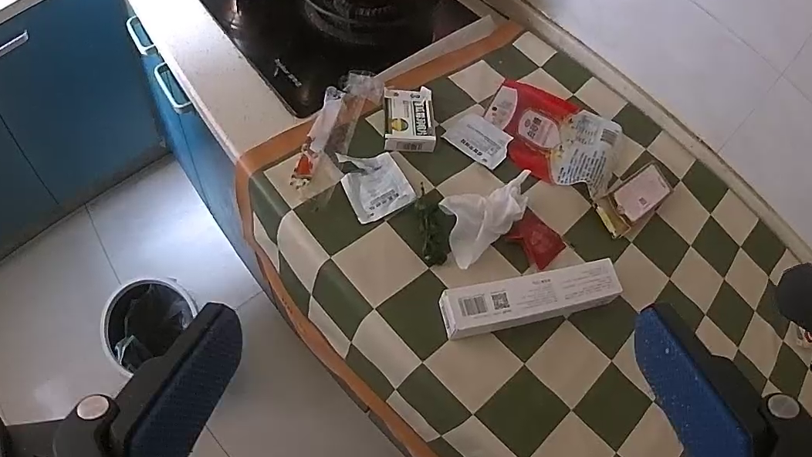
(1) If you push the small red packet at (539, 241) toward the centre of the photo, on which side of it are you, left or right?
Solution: right
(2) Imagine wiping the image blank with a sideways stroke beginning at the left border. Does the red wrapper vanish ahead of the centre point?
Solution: no
